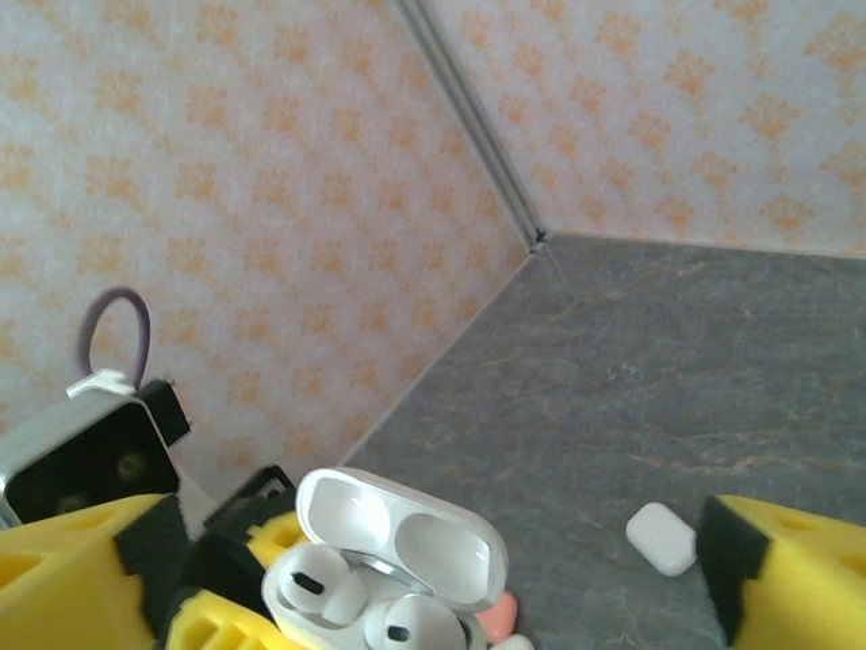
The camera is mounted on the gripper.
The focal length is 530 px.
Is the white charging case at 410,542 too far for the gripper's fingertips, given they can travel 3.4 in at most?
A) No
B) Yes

A

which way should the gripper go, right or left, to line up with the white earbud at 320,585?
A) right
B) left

B

